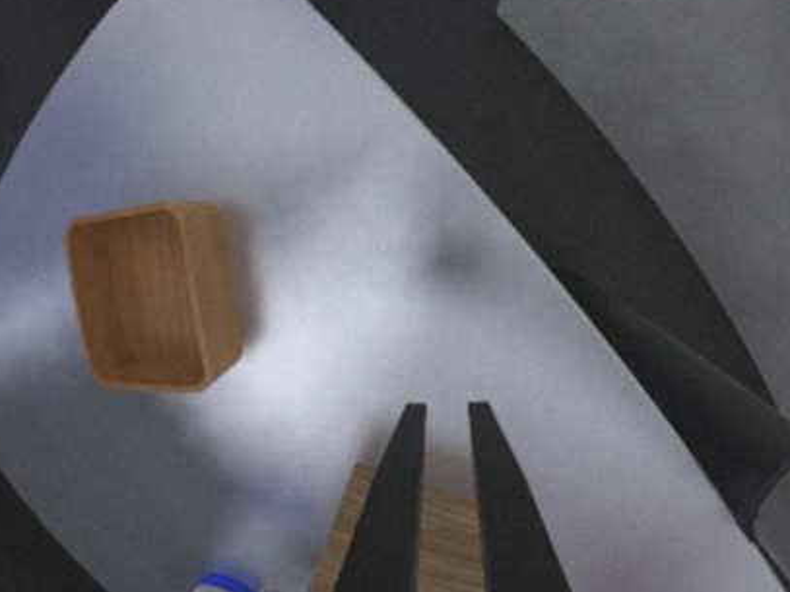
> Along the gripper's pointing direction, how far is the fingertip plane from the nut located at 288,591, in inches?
3 in
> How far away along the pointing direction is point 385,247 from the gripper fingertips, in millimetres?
94 mm
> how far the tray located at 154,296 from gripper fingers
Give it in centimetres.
19 cm
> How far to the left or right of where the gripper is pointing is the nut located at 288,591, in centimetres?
11 cm left
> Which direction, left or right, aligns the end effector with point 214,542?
Left
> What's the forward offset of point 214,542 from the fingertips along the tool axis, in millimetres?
92 mm
